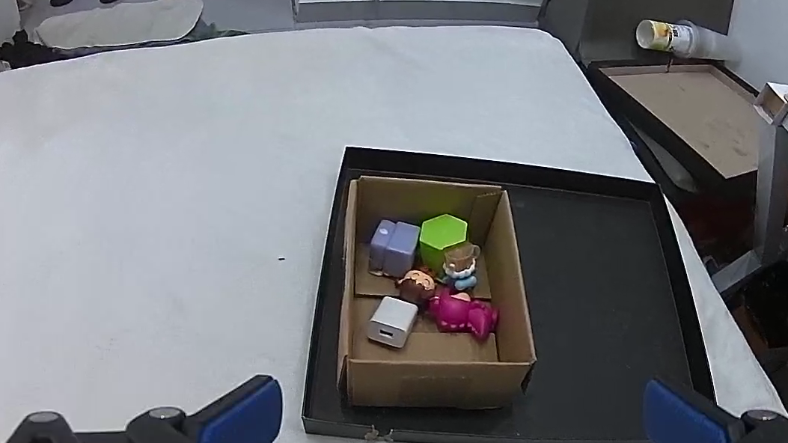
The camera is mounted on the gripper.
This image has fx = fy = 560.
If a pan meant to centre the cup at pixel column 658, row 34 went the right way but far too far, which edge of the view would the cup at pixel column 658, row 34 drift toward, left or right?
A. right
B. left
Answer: B
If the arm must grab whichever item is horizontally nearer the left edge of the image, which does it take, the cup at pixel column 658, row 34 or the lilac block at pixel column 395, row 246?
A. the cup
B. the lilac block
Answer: B
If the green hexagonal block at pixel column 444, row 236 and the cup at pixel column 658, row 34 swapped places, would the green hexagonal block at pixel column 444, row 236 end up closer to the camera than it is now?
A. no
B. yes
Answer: A
